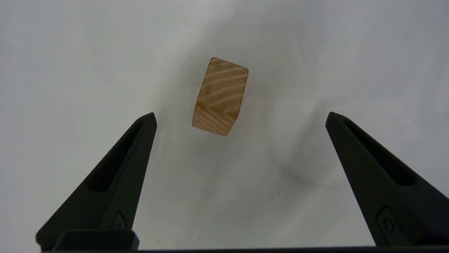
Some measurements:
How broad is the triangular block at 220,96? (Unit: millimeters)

25 mm

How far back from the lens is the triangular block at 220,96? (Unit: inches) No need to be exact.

5 in

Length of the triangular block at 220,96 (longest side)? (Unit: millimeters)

48 mm

